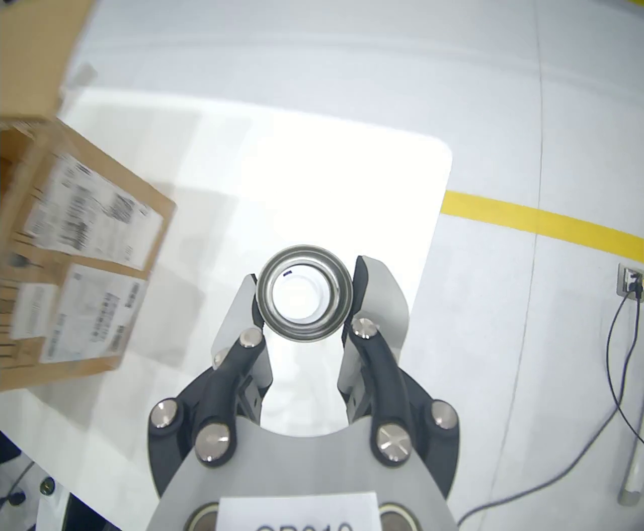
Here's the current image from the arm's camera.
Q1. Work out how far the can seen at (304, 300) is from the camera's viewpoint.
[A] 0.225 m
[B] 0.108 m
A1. [B] 0.108 m

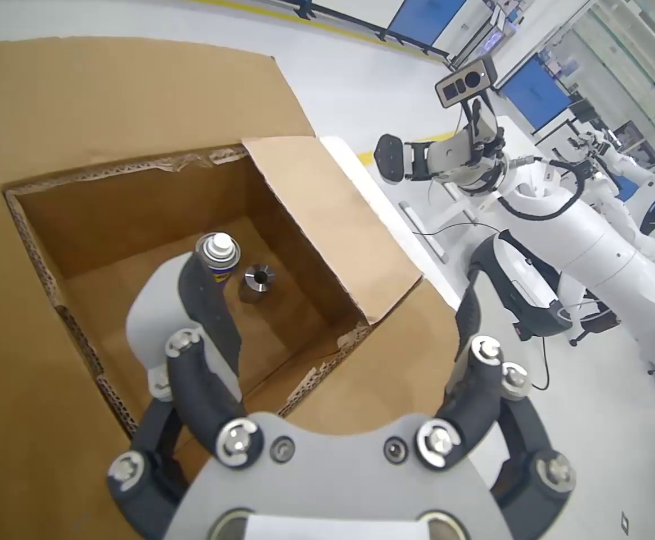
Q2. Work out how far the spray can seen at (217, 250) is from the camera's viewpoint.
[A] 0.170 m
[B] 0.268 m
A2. [B] 0.268 m

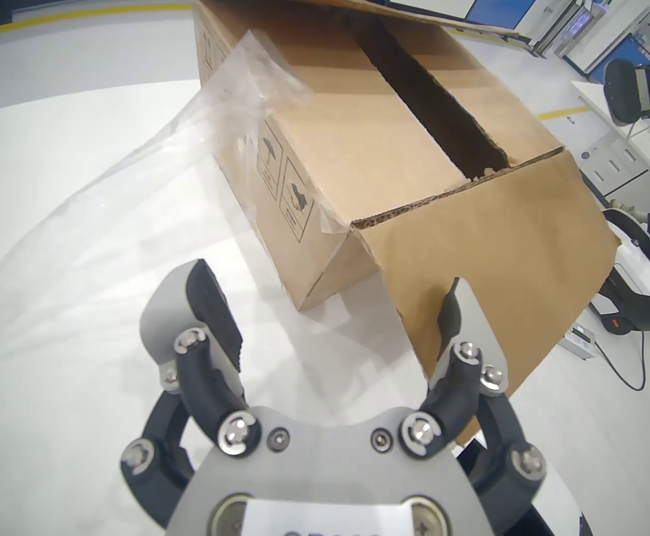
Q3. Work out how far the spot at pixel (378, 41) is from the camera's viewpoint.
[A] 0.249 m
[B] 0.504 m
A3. [A] 0.249 m

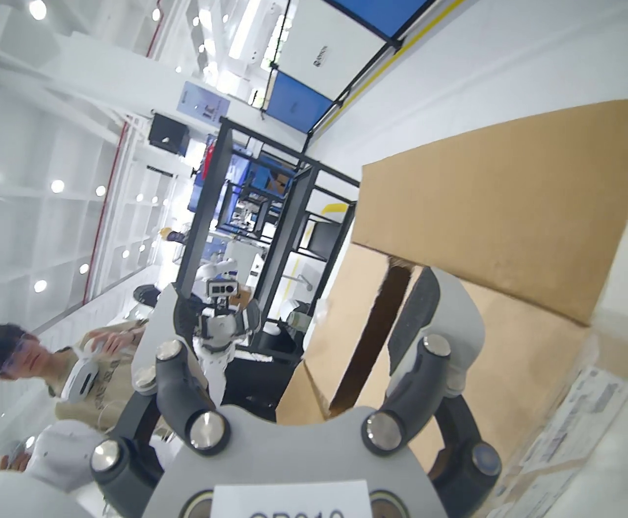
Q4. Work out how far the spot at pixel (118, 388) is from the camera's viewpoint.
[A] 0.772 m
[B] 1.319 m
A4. [A] 0.772 m

